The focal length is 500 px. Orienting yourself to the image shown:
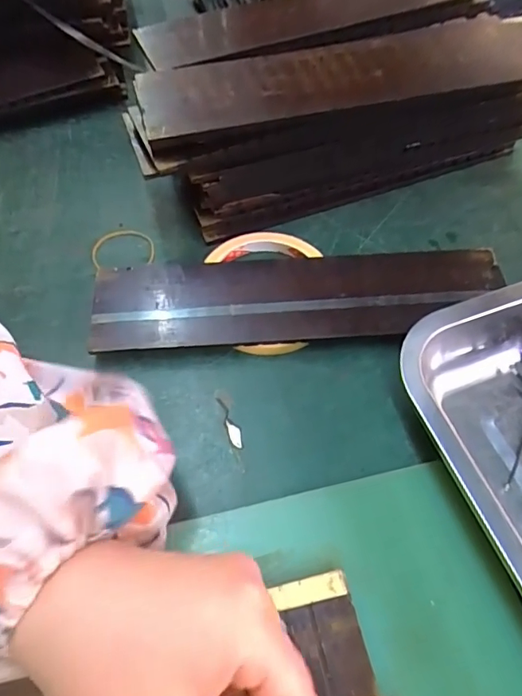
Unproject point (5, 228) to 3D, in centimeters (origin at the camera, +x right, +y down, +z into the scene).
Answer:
(-19.0, -8.9, 37.1)

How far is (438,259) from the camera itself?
34.4 centimetres

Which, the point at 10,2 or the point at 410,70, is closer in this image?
the point at 410,70

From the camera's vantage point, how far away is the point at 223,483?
0.28 metres

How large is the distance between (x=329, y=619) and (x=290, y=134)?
27.9 centimetres

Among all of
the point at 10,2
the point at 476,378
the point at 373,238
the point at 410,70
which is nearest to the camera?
the point at 476,378

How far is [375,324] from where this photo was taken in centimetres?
31.2

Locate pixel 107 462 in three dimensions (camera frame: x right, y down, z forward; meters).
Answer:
(-0.058, 0.043, 0.186)

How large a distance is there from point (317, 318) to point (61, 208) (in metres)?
0.22

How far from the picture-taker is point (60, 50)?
0.43m

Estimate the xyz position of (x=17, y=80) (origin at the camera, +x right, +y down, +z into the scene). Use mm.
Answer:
(-214, -235, 439)

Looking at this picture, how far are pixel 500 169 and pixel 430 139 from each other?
0.245ft

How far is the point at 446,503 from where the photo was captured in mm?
267

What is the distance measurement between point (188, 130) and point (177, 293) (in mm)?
98

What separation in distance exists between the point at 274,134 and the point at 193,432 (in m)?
0.19

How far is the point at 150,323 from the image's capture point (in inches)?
12.24

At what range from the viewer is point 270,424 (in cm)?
29.4

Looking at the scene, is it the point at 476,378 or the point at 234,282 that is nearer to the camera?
the point at 476,378

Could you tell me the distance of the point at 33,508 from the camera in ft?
0.55

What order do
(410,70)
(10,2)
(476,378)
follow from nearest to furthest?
(476,378) → (410,70) → (10,2)

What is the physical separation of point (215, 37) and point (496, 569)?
418 mm

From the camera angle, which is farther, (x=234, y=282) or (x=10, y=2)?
(x=10, y=2)

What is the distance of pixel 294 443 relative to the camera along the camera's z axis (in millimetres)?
287
